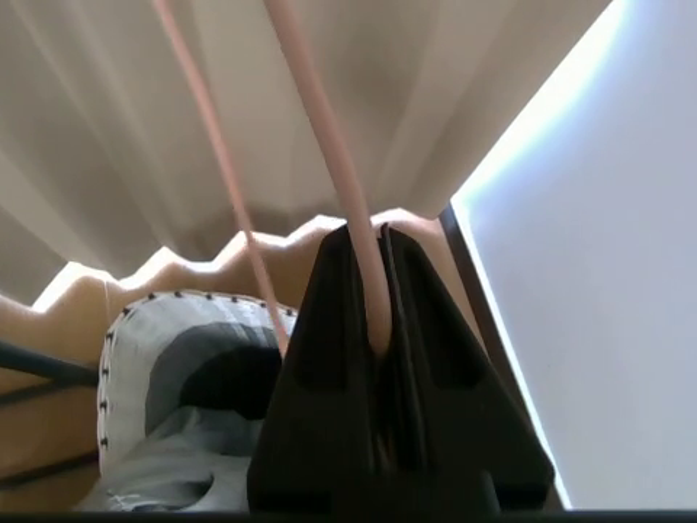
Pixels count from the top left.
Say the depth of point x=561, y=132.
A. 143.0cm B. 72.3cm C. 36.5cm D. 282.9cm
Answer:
B.
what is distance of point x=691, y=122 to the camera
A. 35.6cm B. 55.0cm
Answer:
B.
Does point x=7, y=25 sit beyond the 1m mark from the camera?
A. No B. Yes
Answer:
A.
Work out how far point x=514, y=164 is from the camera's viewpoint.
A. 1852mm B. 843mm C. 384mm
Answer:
B.
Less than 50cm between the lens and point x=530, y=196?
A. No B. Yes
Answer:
A.
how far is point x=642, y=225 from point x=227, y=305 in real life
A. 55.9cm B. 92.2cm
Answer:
A.
